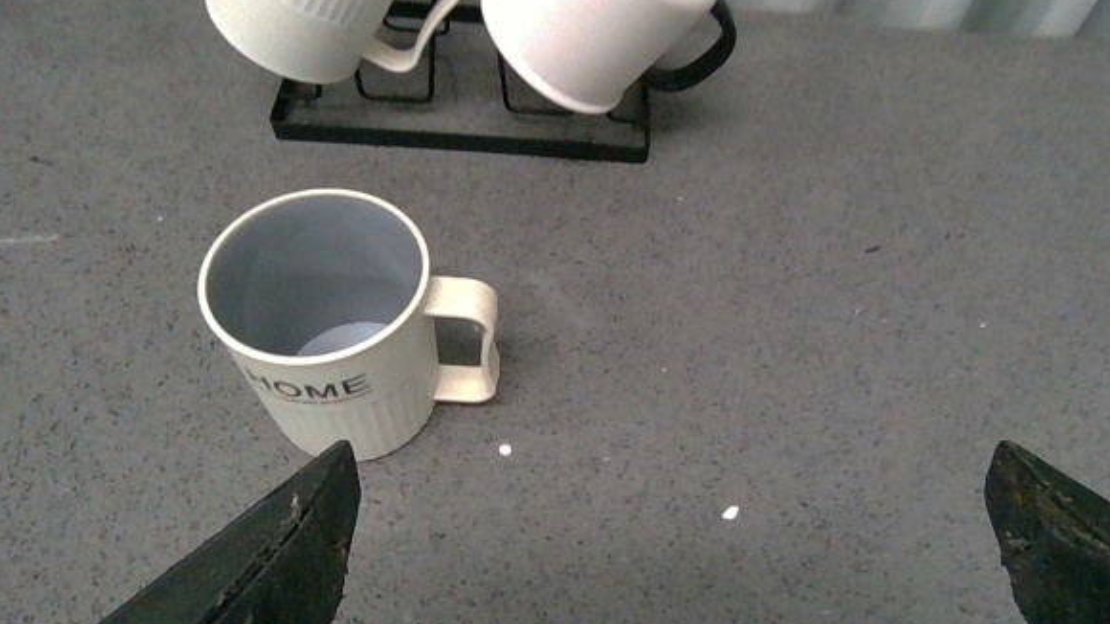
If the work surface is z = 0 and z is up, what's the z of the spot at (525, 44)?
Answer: 3.8 in
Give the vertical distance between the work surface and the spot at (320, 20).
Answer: 3.8 in
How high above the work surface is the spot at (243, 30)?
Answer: 3.5 in
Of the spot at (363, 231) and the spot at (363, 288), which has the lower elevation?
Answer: the spot at (363, 288)
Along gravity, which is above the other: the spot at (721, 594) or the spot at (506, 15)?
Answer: the spot at (506, 15)
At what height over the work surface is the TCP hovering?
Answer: 9.1 in
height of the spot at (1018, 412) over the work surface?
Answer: 0.0 in
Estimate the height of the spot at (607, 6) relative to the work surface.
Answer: 4.8 in
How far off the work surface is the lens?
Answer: 12.7 in
